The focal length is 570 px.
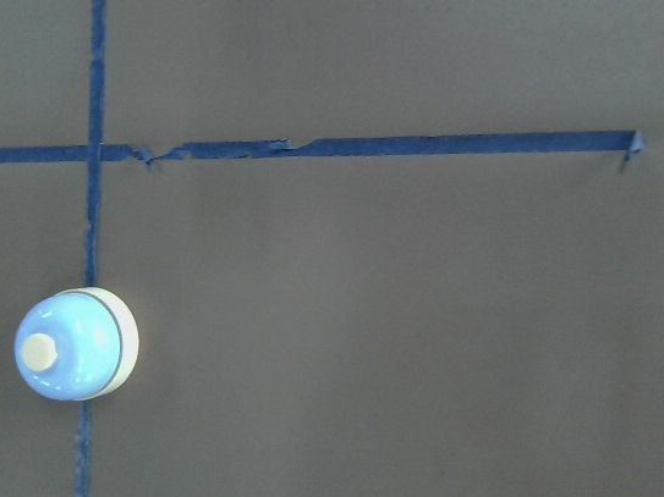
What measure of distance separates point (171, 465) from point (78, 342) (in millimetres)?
90

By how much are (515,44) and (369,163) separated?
9.8 centimetres

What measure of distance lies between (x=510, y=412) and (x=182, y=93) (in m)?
0.256

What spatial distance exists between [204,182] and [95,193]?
2.84 inches

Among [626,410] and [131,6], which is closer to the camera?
[626,410]

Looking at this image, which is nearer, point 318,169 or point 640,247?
point 640,247

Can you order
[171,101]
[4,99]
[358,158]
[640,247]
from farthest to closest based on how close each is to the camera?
[4,99], [171,101], [358,158], [640,247]

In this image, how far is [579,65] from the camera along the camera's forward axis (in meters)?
0.283

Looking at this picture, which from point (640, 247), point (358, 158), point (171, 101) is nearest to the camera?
point (640, 247)

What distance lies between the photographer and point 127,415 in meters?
0.341

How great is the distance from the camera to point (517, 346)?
28.8 centimetres

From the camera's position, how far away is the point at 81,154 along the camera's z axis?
13.91 inches

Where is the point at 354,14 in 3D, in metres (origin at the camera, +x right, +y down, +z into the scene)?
(0.012, -0.131, 0.312)

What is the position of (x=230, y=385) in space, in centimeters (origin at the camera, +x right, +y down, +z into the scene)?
(-5.7, 7.8, 32.6)

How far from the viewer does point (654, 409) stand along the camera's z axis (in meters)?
0.272

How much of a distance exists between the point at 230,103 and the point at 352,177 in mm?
86

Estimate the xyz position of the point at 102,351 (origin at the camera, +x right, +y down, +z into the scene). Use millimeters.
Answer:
(-125, 56, 315)

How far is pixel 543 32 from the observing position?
0.287 m

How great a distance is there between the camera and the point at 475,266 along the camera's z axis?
294mm

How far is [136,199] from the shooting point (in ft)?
1.126

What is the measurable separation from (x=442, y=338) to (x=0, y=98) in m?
0.316

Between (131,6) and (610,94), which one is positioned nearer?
(610,94)

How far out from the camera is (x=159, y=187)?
34.0 cm
